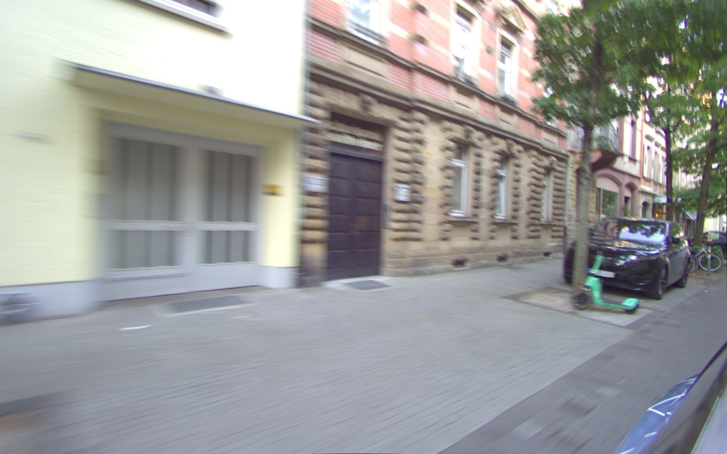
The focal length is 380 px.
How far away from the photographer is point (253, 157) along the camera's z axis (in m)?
6.98

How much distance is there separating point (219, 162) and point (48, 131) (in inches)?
93.1

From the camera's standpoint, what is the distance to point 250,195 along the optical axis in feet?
22.9

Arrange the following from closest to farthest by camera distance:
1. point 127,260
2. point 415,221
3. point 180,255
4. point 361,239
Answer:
1. point 127,260
2. point 180,255
3. point 361,239
4. point 415,221

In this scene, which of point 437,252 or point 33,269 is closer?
point 33,269

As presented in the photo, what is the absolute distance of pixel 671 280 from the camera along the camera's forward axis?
344 inches

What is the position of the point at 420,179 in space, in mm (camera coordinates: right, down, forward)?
(1497, -1009, 9094)

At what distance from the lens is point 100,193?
5.40 metres

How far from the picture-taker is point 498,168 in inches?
453

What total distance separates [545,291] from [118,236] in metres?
8.20

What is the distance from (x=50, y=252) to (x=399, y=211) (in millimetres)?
6447

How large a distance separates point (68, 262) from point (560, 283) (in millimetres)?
9582

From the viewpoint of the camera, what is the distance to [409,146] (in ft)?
29.7

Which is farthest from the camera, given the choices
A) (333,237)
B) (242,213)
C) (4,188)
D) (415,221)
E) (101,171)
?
(415,221)

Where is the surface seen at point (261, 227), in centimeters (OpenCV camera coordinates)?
(-185, 8, 712)

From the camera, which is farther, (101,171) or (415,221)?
(415,221)

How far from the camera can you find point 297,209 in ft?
23.3

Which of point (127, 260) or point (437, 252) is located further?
point (437, 252)

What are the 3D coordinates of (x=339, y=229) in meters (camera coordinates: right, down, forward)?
(-0.41, 0.15, 8.12)

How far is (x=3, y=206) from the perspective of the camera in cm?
448

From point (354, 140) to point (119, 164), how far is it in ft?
14.8

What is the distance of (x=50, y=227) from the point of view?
188 inches

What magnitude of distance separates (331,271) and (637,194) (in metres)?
23.8
